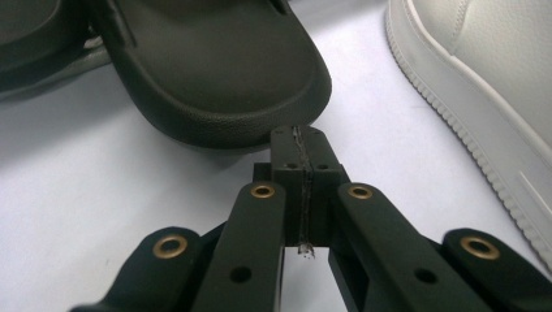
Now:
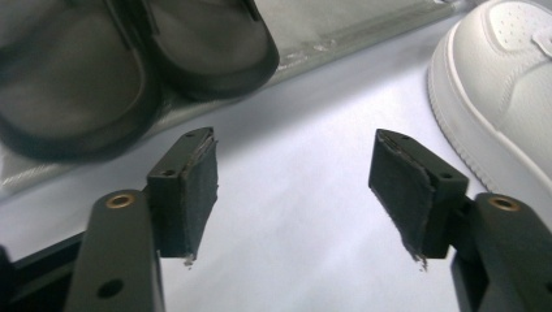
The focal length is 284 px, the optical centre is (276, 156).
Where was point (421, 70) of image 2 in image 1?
[379, 11]
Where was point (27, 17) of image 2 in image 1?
out of view
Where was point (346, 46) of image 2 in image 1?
out of view
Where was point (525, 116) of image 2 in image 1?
[477, 35]
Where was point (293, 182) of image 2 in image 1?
hidden
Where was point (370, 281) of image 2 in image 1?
hidden
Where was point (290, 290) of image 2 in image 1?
hidden
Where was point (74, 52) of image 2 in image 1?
out of view
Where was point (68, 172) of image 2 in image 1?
out of view
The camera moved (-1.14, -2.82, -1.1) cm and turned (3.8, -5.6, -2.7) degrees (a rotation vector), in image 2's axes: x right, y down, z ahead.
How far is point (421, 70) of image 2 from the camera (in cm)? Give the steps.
Same point in image 1: (379, 11)
Lens distortion: small
With the camera's turn undone = (379, 11) rotated by (-3.8, 5.6, 2.7) degrees = (414, 34)
Shift in y = 34 - 70 = -36 px
Pixels from centre = 34 - 156 = -122 px
Depth = (focal length · move down - pixels from centre · move ahead) / shift = (284 · (-2.82) - (-122) · (-1.1)) / (-36) = (-800.88 - 134.2) / (-36) = -935.08 / (-36) = 26.0 cm
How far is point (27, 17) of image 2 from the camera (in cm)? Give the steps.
Same point in image 1: out of view, so can't triangulate
Depth by eye ≈ 20.4 cm
